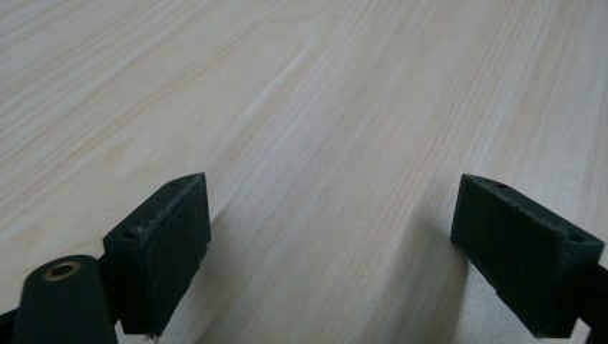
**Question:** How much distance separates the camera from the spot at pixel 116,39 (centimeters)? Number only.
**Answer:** 14.8

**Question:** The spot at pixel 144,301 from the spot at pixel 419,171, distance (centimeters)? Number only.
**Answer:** 9.5

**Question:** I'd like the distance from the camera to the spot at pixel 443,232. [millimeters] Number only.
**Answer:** 104

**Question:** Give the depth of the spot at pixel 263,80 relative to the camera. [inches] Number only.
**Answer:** 5.3

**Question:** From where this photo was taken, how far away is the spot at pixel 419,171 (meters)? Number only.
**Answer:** 0.114

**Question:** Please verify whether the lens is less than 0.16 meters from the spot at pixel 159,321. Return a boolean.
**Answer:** True

